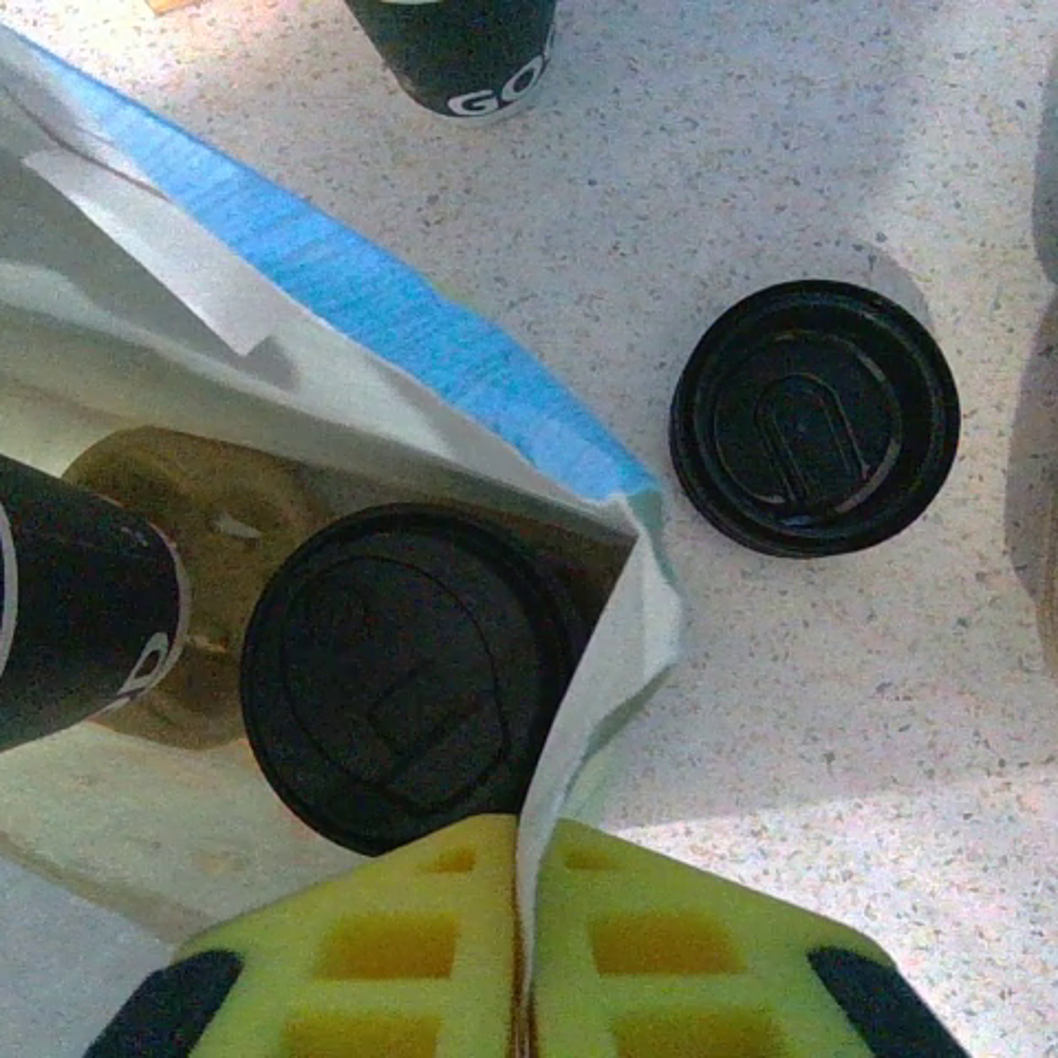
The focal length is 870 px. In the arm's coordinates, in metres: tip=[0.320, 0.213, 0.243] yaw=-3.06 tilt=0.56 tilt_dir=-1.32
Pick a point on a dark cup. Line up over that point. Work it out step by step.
Dark cup: at (459, 47)
Going straight down, the gripper lands at: (566, 729)
Offset right in the image ≈ -0.033 m
Offset up in the image ≈ 0.209 m
Image right, in the arm's axes = (cos(yaw), sin(yaw)) = (cos(-3.06), sin(-3.06)) = (-0.997, -0.082)
Image up, in the arm's axes = (-sin(yaw), cos(yaw)) = (0.082, -0.997)
Move = offset right × image right + offset up × image up = -0.033 × (-0.997, -0.082) + 0.209 × (0.082, -0.997) = (0.050, -0.206) m
New position = tip + move = (0.320, 0.213) + (0.050, -0.206) = (0.370, 0.007) m
Length of the move = √(0.050² + (-0.206)²) = 0.212 m
Lined up before the move (within 0.02 m)? 0.212 ≥ 0.02, so no
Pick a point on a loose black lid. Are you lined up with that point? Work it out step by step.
Loose black lid: at (816, 417)
Going straight down, the gripper lands at: (566, 729)
Offset right in the image ≈ 0.082 m
Offset up in the image ≈ 0.092 m
Image right, in the arm's axes = (cos(yaw), sin(yaw)) = (cos(-3.06), sin(-3.06)) = (-0.997, -0.082)
Image up, in the arm's axes = (-sin(yaw), cos(yaw)) = (0.082, -0.997)
Move = offset right × image right + offset up × image up = 0.082 × (-0.997, -0.082) + 0.092 × (0.082, -0.997) = (-0.074, -0.098) m
New position = tip + move = (0.320, 0.213) + (-0.074, -0.098) = (0.246, 0.115) m
Length of the move = √((-0.074)² + (-0.098)²) = 0.123 m
Lined up (within 0.02 m)? 0.123 ≥ 0.02, so no
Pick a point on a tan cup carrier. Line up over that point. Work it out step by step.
Tan cup carrier: at (214, 516)
Going straight down, the gripper lands at: (566, 729)
Offset right in the image ≈ -0.123 m
Offset up in the image ≈ 0.061 m
Image right, in the arm's axes = (cos(yaw), sin(yaw)) = (cos(-3.06), sin(-3.06)) = (-0.997, -0.082)
Image up, in the arm's axes = (-sin(yaw), cos(yaw)) = (0.082, -0.997)
Move = offset right × image right + offset up × image up = -0.123 × (-0.997, -0.082) + 0.061 × (0.082, -0.997) = (0.128, -0.051) m
New position = tip + move = (0.320, 0.213) + (0.128, -0.051) = (0.448, 0.162) m
Length of the move = √(0.128² + (-0.051)²) = 0.138 m
Lined up before the move (within 0.02 m)? 0.138 ≥ 0.02, so no
